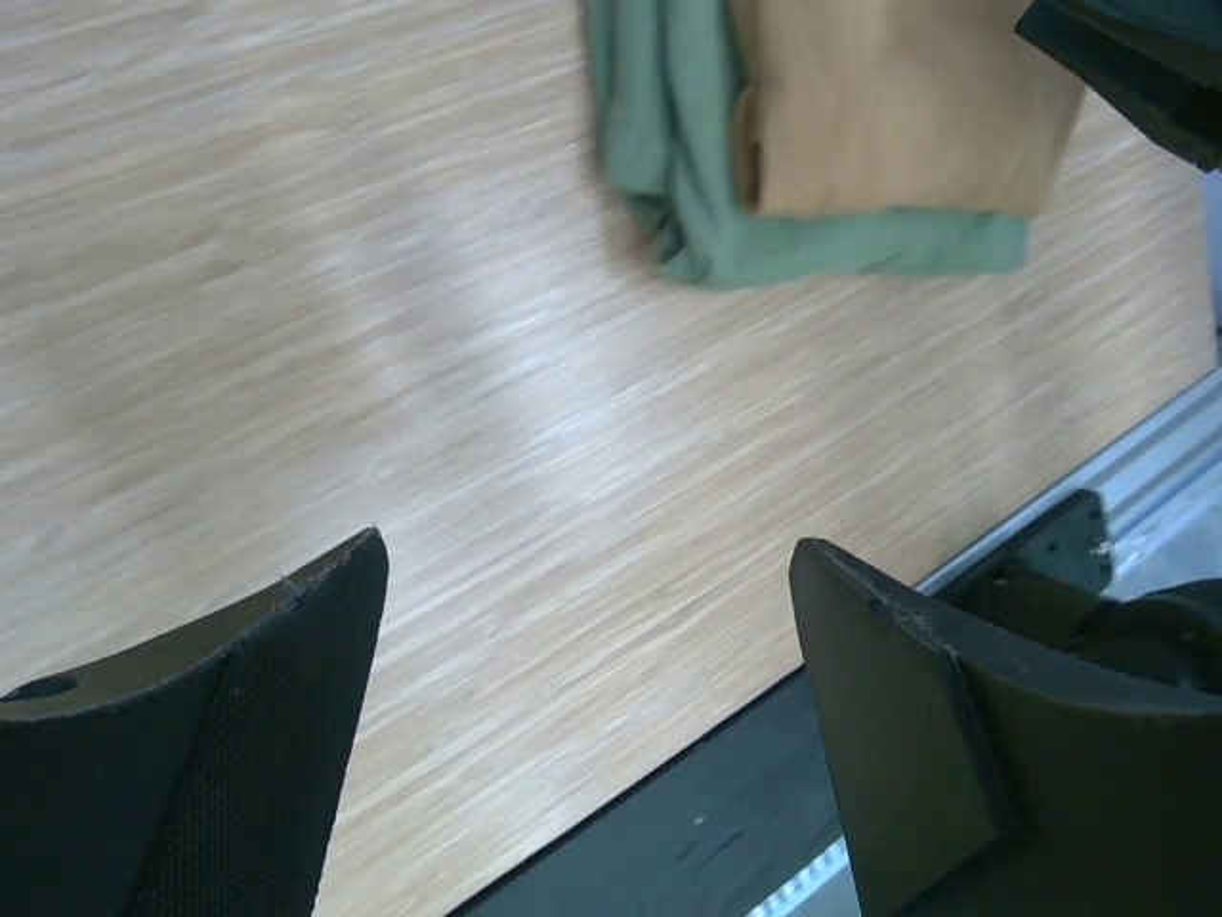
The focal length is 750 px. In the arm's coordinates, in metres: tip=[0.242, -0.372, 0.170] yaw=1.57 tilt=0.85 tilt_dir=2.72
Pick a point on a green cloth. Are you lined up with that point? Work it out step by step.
Green cloth: at (663, 56)
Spot straight below the gripper: (427, 465)
Error right in the image: about 0.080 m
Error up in the image: about 0.149 m
Image right, in the arm's axes = (cos(yaw), sin(yaw)) = (cos(1.57), sin(1.57)) = (0.001, 1.000)
Image up, in the arm's axes = (-sin(yaw), cos(yaw)) = (-1.000, 0.001)
Move = error right * image right + error up * image up = 0.080 * (0.001, 1.000) + 0.149 * (-1.000, 0.001) = (-0.149, 0.080) m
New position = tip + move = (0.242, -0.372) + (-0.149, 0.080) = (0.093, -0.292) m
Length of the move = sqrt((-0.149)^2 + 0.080^2) = 0.169 m
Lined up (within 0.02 m)? 0.169 >= 0.02, so no
